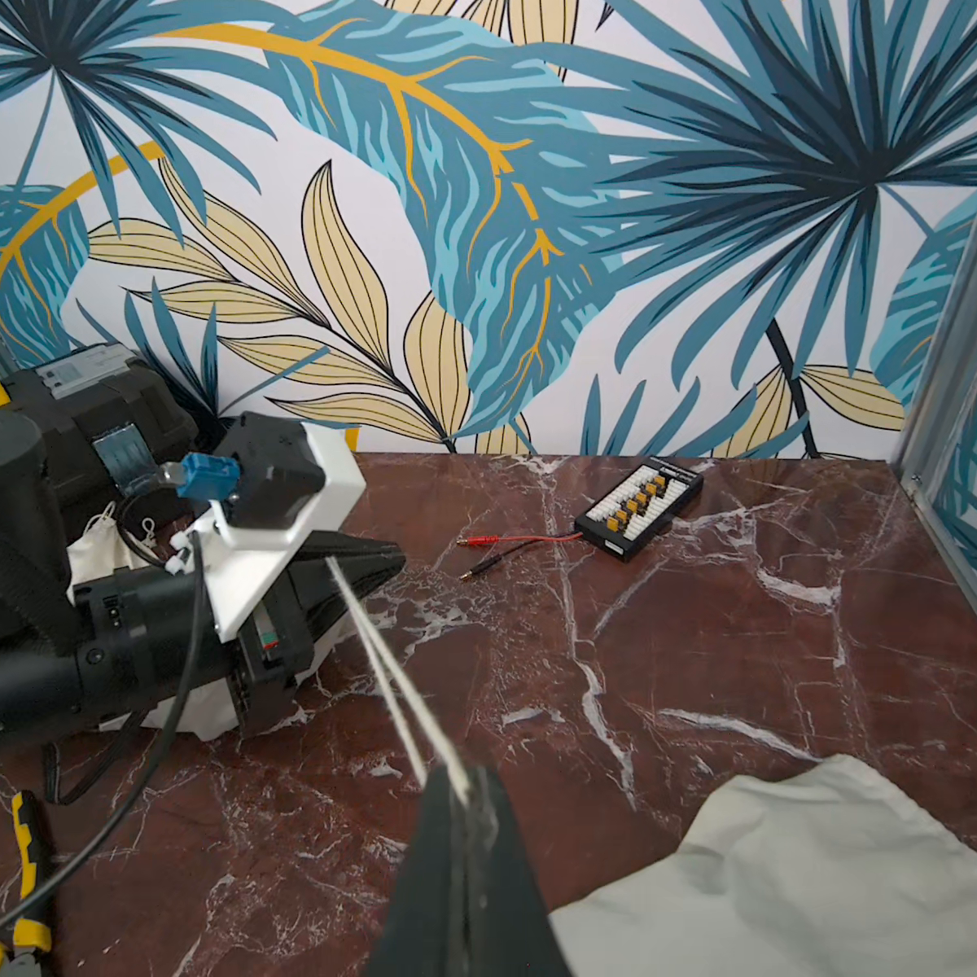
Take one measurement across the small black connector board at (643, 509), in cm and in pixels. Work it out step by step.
Real size ≈ 7.2 cm
Endpoints: (621, 481), (662, 531)
Size in pixels = √((662 − 621)² + (531 − 481)²) = 65 px
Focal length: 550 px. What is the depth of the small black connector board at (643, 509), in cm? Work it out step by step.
Depth = focal length × real size ÷ size in pixels = 550 × 7.2 ÷ 65 = 60.9 cm
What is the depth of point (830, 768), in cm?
35.7
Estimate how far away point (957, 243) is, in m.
0.518
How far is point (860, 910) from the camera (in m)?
0.276
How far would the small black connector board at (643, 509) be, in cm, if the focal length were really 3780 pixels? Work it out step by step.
Depth = focal length × real size ÷ size in pixels = 3780 × 7.2 ÷ 65 = 418.7 cm
